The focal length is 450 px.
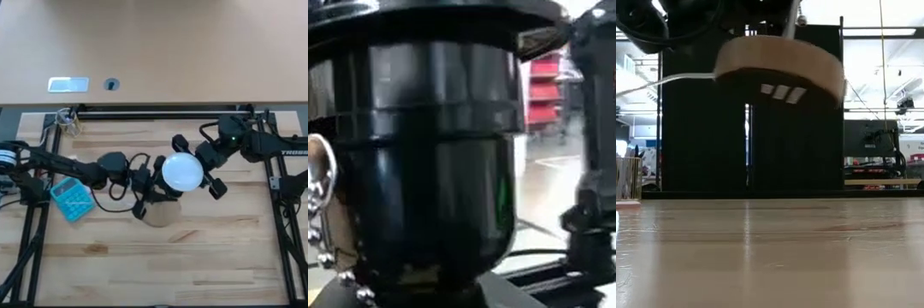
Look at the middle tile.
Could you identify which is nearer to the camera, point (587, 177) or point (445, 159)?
point (445, 159)

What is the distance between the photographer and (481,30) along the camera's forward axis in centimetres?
7.9

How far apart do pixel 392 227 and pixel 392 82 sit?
2.4cm

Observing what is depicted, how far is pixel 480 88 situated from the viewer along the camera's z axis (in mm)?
78

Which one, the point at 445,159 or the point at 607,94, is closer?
the point at 445,159

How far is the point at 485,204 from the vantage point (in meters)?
0.08

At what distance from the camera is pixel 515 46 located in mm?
86

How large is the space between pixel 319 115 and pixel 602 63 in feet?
2.22

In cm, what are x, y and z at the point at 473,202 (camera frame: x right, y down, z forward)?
(0.2, 0.8, 7.7)

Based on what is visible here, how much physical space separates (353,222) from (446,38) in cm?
3.4

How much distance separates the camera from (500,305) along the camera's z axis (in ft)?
0.25

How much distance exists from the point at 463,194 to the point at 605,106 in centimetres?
68.1

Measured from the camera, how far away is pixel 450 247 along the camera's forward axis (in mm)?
74

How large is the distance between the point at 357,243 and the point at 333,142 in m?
0.02

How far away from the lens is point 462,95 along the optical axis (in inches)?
3.00

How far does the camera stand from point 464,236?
0.07 meters

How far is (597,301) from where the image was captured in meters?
0.73

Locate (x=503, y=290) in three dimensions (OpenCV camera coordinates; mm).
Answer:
(7, 25, 84)

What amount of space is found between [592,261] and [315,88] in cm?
73.1

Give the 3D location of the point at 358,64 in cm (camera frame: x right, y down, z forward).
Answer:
(-1.7, -1.5, 7.4)

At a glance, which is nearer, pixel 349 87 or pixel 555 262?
pixel 349 87
